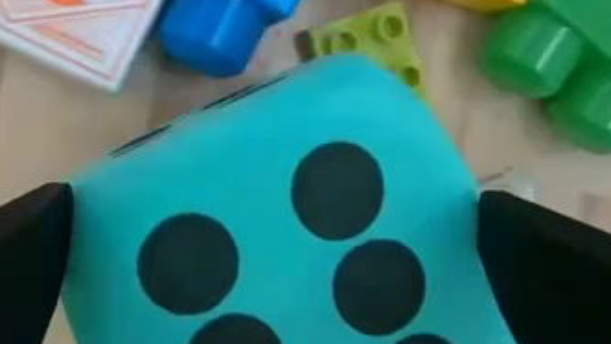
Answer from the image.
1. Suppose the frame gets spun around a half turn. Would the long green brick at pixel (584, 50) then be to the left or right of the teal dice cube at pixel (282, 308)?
left
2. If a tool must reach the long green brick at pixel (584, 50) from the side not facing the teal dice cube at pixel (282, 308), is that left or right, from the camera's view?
right
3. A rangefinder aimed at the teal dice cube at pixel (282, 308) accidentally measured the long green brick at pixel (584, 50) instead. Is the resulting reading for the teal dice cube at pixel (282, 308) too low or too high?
too high
